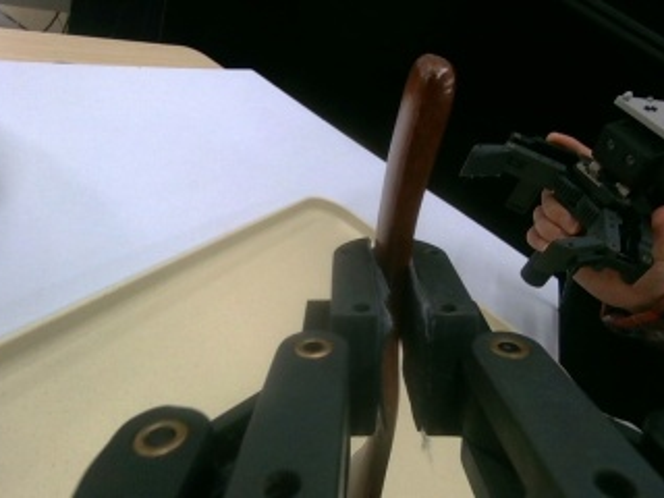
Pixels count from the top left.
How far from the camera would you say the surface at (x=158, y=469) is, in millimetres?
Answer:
50
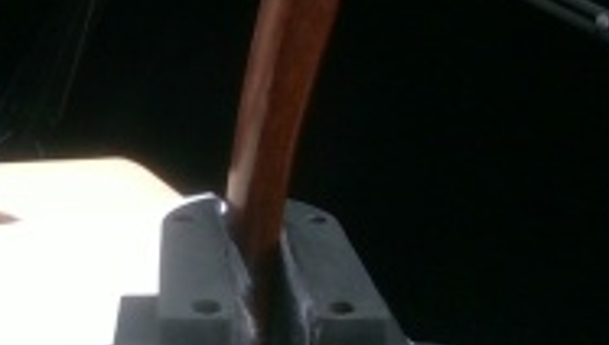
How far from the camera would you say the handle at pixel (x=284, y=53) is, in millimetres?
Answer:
85
